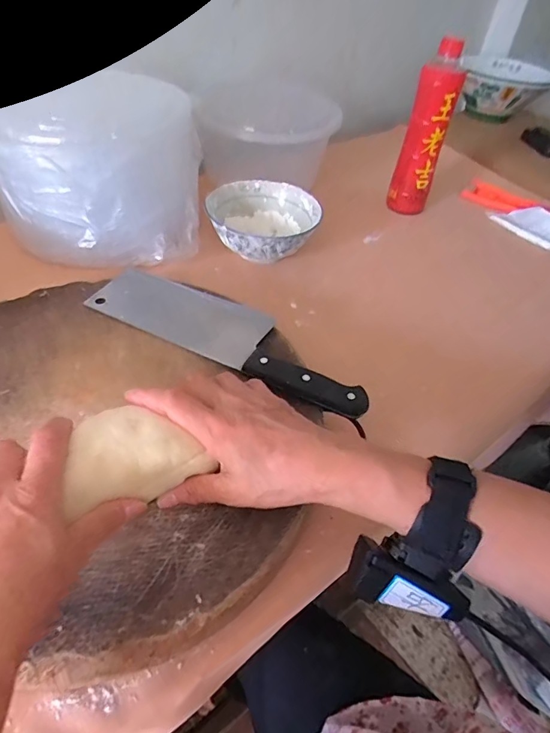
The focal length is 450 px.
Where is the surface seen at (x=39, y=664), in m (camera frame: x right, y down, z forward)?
(-0.131, 0.166, 0.253)

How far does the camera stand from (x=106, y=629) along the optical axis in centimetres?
26.2

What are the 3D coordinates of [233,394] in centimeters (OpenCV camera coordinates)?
(-3.0, 2.0, 32.9)

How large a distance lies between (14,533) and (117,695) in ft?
0.421

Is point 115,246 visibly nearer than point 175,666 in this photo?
No

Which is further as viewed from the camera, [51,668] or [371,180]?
[371,180]

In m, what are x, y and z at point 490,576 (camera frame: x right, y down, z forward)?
(0.129, 0.126, 0.271)

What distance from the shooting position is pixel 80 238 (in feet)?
1.713

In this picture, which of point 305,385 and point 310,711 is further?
point 310,711

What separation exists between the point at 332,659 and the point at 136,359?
0.382 m

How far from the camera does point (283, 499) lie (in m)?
0.290

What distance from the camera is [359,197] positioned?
3.463ft

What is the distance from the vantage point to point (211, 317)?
453 mm

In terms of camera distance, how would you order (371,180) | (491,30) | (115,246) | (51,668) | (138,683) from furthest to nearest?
(491,30)
(371,180)
(115,246)
(138,683)
(51,668)

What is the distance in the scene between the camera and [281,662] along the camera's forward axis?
48.0 cm

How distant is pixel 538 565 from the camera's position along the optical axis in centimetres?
25.3

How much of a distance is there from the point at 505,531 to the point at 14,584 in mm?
259

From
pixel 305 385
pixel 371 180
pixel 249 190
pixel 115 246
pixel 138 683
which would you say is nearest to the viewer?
pixel 138 683

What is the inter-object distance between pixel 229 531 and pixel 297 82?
684mm

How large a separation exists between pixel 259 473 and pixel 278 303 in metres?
0.296

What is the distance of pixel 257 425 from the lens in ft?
0.989

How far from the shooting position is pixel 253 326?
1.462 ft

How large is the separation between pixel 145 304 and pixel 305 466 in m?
0.266
